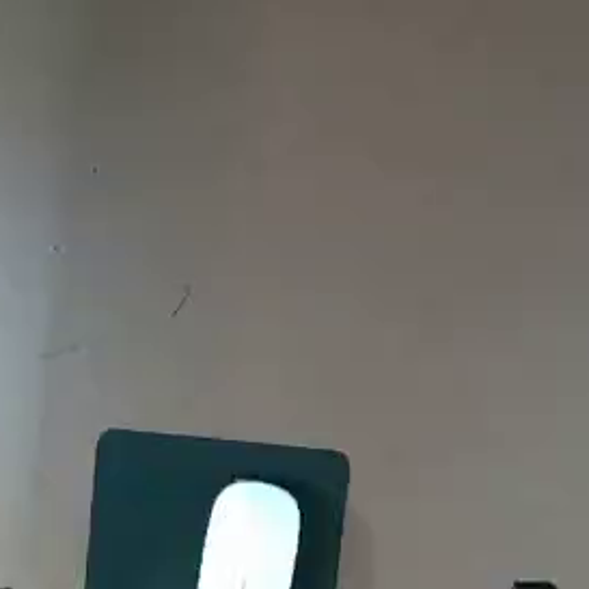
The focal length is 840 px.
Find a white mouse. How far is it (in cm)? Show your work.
Position in the image: (255, 518)
Endpoints: (204, 558), (293, 574)
Size in the image = √((293 - 204)² + (574 - 558)²) = 90 px
Actual size ≈ 5.6 cm
Distance from the camera = focal length × actual size / size in the image = 840 × 5.6 / 90 = 52.3 cm
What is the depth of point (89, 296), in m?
0.531
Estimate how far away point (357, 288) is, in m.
0.534
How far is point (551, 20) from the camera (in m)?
0.522
